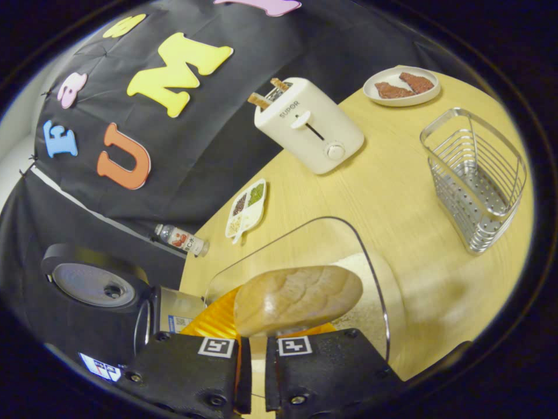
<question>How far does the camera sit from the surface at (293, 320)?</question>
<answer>Approximately 0.076 m.</answer>
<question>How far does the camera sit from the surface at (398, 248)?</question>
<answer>Approximately 0.188 m.</answer>
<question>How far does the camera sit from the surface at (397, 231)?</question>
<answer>Approximately 0.200 m.</answer>
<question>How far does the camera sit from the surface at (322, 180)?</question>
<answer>Approximately 0.362 m.</answer>
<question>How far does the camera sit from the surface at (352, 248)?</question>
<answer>Approximately 0.232 m.</answer>
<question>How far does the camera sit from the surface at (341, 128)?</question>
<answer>Approximately 0.271 m.</answer>
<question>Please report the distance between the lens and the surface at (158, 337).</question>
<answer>Approximately 0.055 m.</answer>
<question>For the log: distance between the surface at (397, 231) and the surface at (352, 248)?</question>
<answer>Approximately 0.067 m.</answer>
